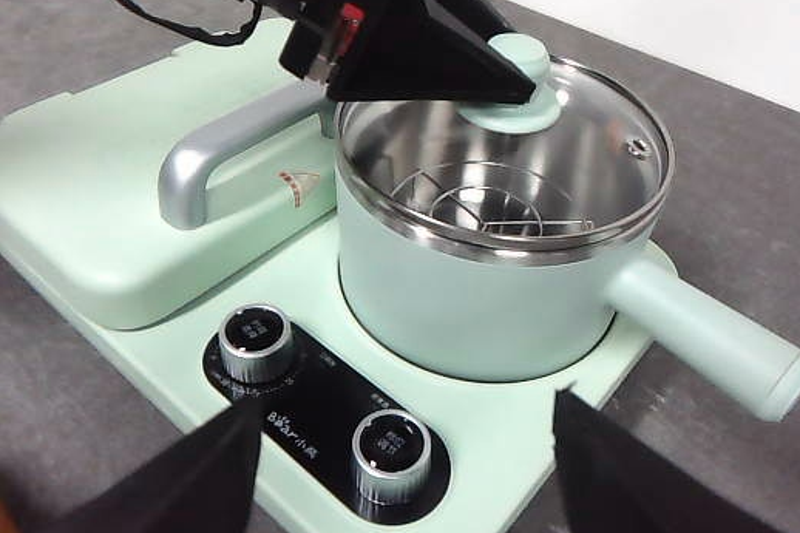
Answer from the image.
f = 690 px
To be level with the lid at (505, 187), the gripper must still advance 25.3 cm.
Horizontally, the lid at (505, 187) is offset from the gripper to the right.
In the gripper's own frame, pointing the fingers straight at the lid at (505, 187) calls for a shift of 5.3 cm to the right and 3.2 cm down.
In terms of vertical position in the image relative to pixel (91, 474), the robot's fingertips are further up.
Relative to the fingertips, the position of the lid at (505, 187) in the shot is higher.
